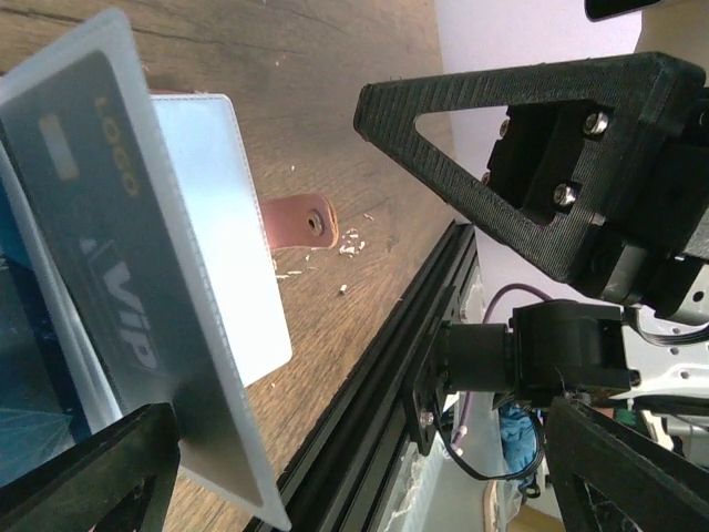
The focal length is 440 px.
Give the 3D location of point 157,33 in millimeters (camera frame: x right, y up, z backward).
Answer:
(-67, 78, -143)

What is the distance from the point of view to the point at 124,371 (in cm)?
10.0

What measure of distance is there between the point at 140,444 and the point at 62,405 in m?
0.03

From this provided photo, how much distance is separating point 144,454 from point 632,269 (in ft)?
0.42

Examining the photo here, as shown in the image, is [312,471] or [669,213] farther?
[312,471]

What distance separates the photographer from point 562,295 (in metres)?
0.67

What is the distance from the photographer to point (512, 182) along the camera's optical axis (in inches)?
6.13

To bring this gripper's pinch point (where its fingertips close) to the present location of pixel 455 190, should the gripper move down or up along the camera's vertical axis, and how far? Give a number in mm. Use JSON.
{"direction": "up", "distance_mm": 59}

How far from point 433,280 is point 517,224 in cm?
30.8

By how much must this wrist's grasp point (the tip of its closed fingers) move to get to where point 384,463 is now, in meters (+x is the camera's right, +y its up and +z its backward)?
(0.017, -0.095, -0.194)

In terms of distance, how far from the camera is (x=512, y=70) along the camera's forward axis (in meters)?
0.12

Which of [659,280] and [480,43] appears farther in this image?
[480,43]

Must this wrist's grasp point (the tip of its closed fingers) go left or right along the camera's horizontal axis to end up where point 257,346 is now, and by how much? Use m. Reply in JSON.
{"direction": "left", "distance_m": 0.035}

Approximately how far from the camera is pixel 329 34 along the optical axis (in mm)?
262

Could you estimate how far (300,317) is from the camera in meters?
0.21

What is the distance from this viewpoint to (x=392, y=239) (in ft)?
1.11

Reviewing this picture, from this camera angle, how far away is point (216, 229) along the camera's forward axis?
0.440 feet

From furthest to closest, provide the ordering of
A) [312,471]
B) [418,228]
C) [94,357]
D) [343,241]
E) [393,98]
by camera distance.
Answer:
[418,228] → [343,241] → [312,471] → [393,98] → [94,357]

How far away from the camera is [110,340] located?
3.82 inches

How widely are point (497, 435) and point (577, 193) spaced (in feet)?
2.33

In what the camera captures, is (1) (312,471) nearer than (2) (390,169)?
Yes

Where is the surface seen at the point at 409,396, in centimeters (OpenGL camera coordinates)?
(3.7, -9.4, -32.3)

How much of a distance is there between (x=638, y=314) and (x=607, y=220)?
0.26 m

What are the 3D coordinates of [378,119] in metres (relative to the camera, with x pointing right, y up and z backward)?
(0.006, 0.045, -0.128)

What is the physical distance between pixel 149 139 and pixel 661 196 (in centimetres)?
12.5

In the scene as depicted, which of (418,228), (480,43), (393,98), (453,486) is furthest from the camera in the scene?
(480,43)

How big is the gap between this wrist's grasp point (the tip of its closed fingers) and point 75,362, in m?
0.07
